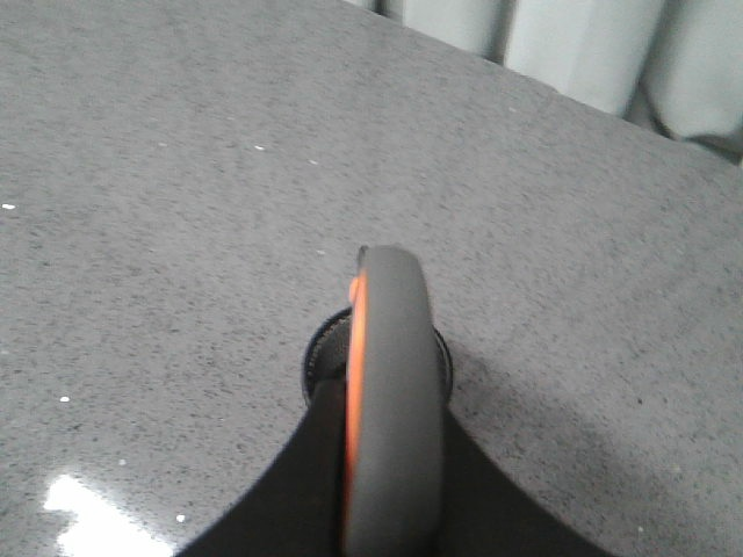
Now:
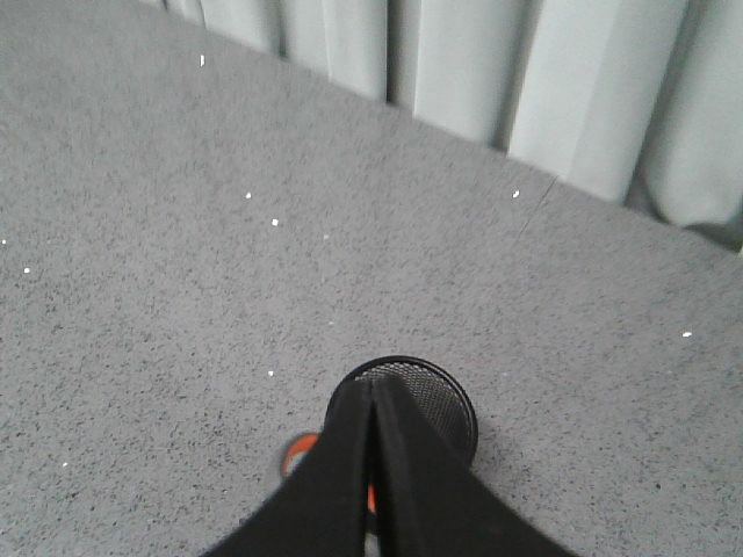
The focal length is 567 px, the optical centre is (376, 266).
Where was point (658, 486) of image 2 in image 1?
[640, 402]
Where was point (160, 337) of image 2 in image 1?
[148, 270]
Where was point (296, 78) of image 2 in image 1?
out of view
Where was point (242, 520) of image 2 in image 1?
[239, 445]
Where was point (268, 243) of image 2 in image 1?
[254, 170]
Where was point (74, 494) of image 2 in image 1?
[77, 427]
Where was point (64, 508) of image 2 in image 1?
[68, 440]
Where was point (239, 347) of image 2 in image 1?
[229, 279]
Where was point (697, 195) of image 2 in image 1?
[700, 104]
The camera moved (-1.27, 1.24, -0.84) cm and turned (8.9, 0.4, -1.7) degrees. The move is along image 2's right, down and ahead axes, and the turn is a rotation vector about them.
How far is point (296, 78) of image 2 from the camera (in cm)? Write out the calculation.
Same point in image 1: out of view, so can't triangulate
Estimated depth ≈ 68.8 cm
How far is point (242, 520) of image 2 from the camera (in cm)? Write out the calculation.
Same point in image 1: (239, 445)
Lens distortion: small
With the camera's turn undone = (239, 445) rotated by (-8.9, -0.4, 1.7) degrees = (219, 544)
Disparity in y = 544 − 520 = 24 px
Pixels from centre = 544 − 266 = 278 px
Depth = (focal length × move down − pixels from centre × move ahead) / disparity = (567 × 1.24 − 278 × (-0.84)) / 24 = (703.08 − (-233.52)) / 24 = 936.6 / 24 = 39.0 cm
